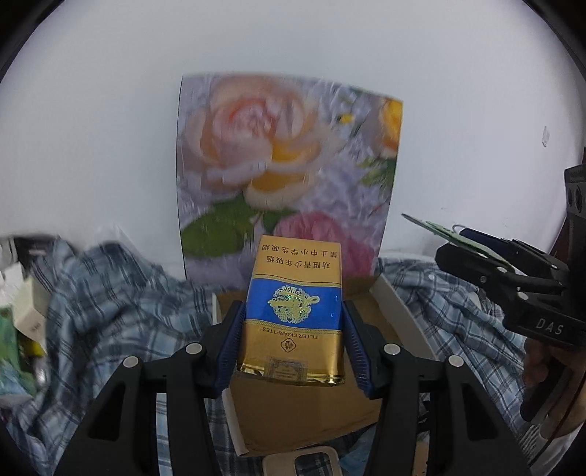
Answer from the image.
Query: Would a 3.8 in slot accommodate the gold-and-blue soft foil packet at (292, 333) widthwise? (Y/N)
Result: Y
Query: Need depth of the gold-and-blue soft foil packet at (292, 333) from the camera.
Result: 4.0 in
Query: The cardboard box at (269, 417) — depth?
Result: 7.1 in
